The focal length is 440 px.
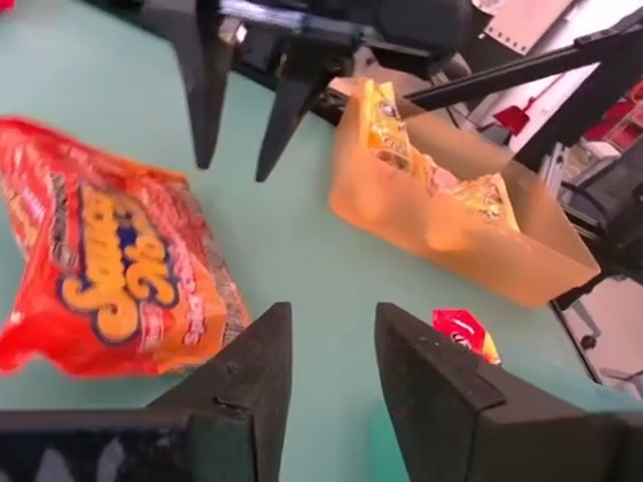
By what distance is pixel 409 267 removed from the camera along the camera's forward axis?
37.3 cm

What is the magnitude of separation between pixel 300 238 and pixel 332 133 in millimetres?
200

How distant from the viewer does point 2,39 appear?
31.7 centimetres

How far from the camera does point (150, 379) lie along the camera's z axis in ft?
0.647

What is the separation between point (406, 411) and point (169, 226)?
0.547 ft

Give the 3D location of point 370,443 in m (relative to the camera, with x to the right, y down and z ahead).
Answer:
(0.026, 0.109, 0.232)

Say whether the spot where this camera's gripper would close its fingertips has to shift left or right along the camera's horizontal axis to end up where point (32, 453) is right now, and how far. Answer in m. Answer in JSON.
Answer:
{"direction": "left", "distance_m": 0.028}

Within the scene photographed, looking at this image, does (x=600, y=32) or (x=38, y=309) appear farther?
(x=600, y=32)

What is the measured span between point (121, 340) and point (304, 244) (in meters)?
0.180

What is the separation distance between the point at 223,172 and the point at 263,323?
26.6 centimetres

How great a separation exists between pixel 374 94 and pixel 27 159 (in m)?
0.305

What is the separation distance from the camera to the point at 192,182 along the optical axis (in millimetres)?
310

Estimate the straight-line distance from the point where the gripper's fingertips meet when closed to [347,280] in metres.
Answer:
0.211

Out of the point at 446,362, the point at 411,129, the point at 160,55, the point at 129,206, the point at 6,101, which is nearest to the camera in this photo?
the point at 446,362

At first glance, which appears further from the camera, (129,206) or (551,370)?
(551,370)

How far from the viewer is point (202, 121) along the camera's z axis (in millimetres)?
213

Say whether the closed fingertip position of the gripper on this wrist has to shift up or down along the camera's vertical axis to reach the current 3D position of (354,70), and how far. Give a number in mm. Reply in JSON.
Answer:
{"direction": "up", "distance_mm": 102}

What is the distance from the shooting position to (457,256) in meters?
0.392

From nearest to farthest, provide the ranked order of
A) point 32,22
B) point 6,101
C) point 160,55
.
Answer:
point 6,101, point 32,22, point 160,55

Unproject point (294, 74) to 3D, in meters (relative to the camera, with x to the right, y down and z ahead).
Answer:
(-0.013, -0.077, 0.199)

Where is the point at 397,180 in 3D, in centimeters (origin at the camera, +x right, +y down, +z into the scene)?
(6.1, -5.0, 35.8)

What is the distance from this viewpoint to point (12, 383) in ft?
0.550

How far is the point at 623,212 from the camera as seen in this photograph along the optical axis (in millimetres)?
657

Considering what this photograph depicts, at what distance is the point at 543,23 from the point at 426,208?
3932 mm

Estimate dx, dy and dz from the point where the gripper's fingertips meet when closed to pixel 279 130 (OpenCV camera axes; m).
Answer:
(-0.024, -0.074, 0.099)

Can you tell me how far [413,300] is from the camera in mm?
343

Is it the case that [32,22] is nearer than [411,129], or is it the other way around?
[32,22]
